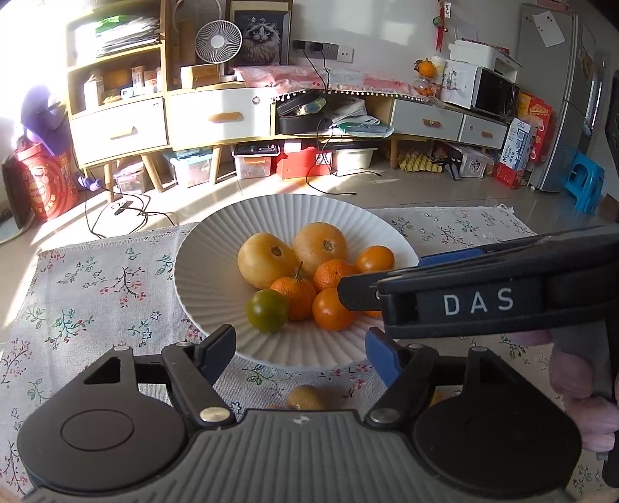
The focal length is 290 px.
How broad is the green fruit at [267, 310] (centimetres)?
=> 2.8
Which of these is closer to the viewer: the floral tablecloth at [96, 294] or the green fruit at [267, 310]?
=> green fruit
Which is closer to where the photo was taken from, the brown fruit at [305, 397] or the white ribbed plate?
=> brown fruit
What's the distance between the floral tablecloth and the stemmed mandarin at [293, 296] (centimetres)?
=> 18.9
